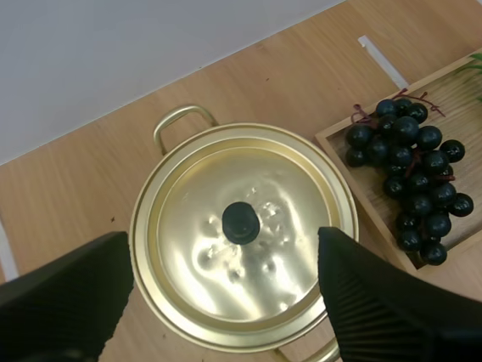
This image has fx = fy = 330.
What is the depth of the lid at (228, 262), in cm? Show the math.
True span ~ 17.0 cm
Opposite edges: (195, 343), (283, 129)
Span in pixels = sqrt((283 - 195)**2 + (343 - 129)**2) = 231 px
Distance from the camera = focal length * true span / span in pixels = 330 * 17.0 / 231 = 24.3 cm
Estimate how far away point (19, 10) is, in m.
0.24
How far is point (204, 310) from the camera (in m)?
0.23
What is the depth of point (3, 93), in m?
0.29
